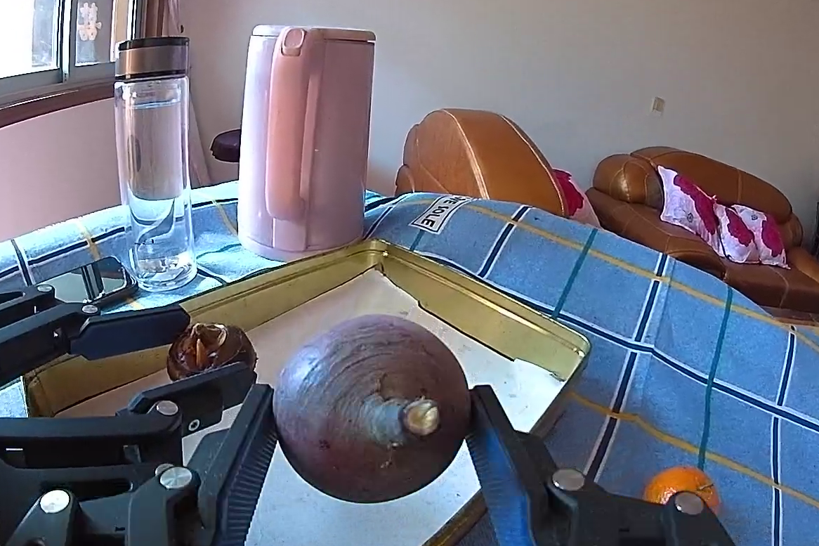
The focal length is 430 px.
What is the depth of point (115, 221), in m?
0.401
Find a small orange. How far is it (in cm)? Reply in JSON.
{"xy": [678, 479], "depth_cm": 16.4}
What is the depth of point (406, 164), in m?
2.006
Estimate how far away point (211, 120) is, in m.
2.322
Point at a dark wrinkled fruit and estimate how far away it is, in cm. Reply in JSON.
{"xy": [373, 400], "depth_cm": 9.0}
